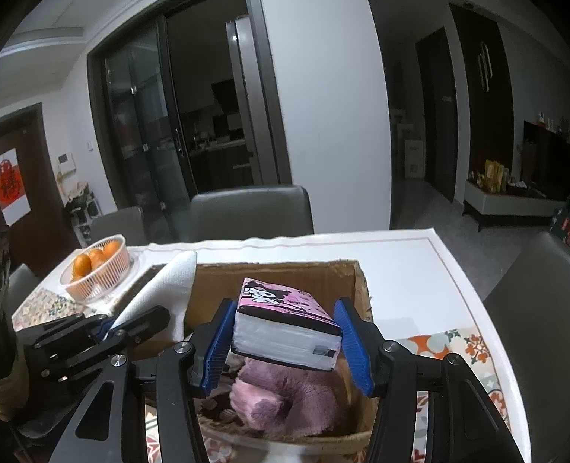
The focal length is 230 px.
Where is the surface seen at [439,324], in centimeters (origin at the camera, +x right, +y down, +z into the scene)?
(22.5, 13.2, 25.9)

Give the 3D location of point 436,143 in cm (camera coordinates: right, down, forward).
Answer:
(196.8, -117.6, 235.2)

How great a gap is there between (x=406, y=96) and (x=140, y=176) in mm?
3548

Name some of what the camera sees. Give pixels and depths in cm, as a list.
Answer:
- pink tissue pack (282, 317): 9.8 cm
- mauve plush towel (282, 399): 13.8 cm
- box (360, 283): 17.2 cm

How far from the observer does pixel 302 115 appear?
112.1 centimetres

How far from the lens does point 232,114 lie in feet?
10.591

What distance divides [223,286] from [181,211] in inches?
65.51

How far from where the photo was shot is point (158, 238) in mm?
1854

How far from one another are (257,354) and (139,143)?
6.231 ft

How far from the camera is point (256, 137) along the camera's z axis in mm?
1392

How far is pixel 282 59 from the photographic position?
3.192ft

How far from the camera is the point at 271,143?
1.309m

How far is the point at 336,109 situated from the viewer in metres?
1.070

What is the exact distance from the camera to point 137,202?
1703mm

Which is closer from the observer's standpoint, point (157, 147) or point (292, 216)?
point (292, 216)

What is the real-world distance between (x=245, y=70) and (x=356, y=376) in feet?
5.145

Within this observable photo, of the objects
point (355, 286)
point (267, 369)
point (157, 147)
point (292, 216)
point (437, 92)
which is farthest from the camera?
point (437, 92)
